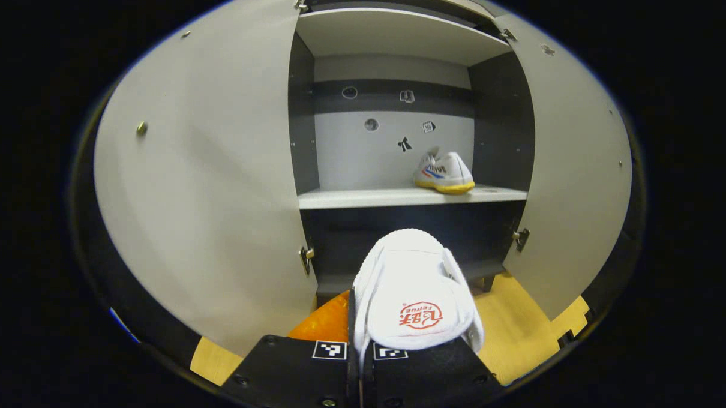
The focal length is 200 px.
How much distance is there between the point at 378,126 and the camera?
18.36 inches

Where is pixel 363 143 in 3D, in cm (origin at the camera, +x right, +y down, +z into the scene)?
(0.2, -18.1, 48.4)

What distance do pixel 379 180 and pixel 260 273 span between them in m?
0.427

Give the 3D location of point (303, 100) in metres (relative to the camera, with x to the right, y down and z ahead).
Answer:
(-0.129, -0.254, 0.343)

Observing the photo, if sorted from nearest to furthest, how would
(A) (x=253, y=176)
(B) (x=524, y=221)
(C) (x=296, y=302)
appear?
(A) (x=253, y=176)
(C) (x=296, y=302)
(B) (x=524, y=221)

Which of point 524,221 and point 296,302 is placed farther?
point 524,221

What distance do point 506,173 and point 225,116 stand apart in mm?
505

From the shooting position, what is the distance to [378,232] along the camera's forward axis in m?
0.497

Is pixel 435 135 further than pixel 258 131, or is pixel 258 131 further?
pixel 435 135

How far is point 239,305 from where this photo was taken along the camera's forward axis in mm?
112

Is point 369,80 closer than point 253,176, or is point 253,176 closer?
point 253,176

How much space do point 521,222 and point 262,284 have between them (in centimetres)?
43.9

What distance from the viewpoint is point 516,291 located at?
32.8 cm

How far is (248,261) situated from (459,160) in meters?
0.296

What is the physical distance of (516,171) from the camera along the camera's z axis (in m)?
0.312

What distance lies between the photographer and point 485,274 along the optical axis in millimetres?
309

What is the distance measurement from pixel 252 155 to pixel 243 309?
15.6 cm

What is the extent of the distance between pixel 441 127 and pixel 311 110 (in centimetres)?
35.2

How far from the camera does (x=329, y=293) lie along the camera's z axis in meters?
0.309

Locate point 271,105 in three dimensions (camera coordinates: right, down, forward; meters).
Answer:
(-0.106, -0.130, 0.175)

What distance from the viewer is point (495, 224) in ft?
1.227

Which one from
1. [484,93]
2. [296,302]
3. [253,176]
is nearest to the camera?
[253,176]

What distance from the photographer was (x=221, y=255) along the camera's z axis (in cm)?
10.6
